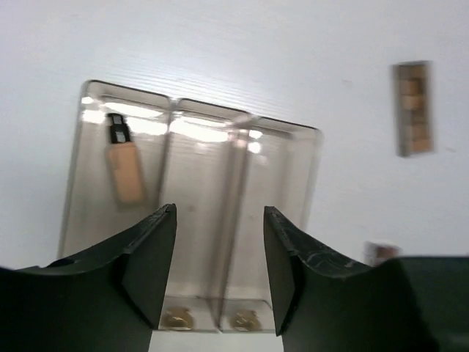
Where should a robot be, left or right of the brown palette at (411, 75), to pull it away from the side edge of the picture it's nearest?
left
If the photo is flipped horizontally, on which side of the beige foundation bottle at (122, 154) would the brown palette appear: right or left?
left
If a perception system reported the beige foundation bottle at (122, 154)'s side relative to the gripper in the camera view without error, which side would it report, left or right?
left
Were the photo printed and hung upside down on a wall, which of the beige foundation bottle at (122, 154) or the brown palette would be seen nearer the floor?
the brown palette
